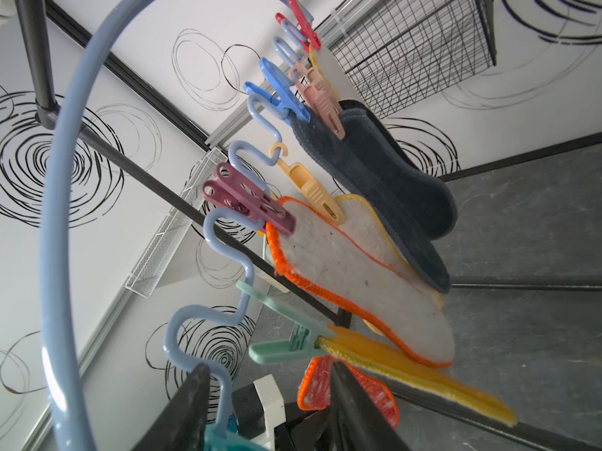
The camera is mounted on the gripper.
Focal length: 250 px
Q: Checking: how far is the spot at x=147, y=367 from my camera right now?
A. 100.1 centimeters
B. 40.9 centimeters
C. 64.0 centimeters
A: C. 64.0 centimeters
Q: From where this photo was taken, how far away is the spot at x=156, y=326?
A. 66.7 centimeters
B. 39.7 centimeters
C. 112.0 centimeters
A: A. 66.7 centimeters
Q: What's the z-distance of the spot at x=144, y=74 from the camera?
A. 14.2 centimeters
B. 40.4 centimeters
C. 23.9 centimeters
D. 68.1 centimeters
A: D. 68.1 centimeters
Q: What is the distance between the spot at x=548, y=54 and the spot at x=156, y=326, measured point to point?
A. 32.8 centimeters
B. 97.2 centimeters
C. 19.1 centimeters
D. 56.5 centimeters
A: B. 97.2 centimeters
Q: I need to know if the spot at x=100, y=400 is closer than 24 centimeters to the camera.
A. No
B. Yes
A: A. No
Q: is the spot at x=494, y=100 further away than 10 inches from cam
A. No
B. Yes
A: B. Yes
